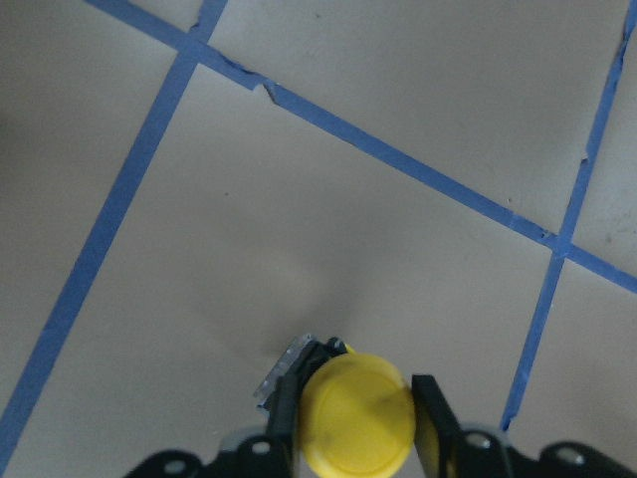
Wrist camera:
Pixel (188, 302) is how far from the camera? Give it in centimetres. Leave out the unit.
21.7

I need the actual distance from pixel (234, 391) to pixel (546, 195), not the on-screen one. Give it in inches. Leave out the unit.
8.4

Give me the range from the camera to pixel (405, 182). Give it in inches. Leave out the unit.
10.0

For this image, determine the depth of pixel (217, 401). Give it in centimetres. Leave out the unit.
21.9

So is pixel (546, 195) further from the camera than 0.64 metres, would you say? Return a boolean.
false

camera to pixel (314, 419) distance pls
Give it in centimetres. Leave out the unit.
14.1

